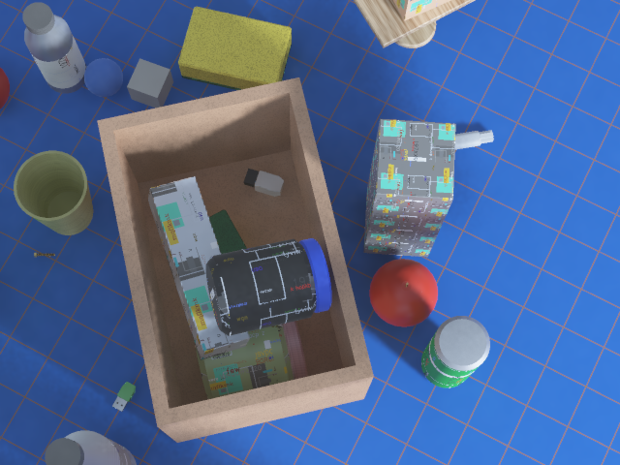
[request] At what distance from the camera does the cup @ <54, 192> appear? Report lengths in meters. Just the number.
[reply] 1.24
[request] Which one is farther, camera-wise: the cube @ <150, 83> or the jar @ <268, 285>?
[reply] cube
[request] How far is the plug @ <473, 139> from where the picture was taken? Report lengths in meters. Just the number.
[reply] 1.26
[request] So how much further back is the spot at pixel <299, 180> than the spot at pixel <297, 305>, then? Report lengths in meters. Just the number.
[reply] 0.19
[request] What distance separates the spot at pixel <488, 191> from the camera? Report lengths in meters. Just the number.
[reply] 1.26
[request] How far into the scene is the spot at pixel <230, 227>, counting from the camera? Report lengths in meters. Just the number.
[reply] 1.21
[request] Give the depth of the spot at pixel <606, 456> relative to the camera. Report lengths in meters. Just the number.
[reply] 1.18
